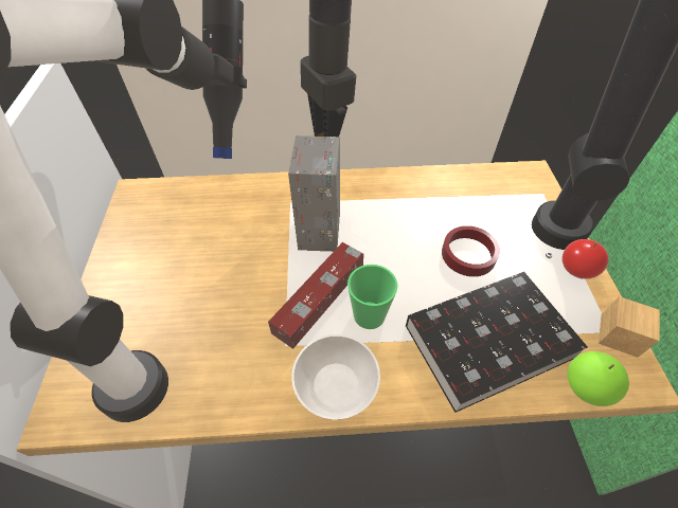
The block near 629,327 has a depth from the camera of 0.590 m.
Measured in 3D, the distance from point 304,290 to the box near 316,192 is 0.149 m.
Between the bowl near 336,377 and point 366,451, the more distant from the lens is point 366,451.
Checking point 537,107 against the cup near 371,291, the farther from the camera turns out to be point 537,107.
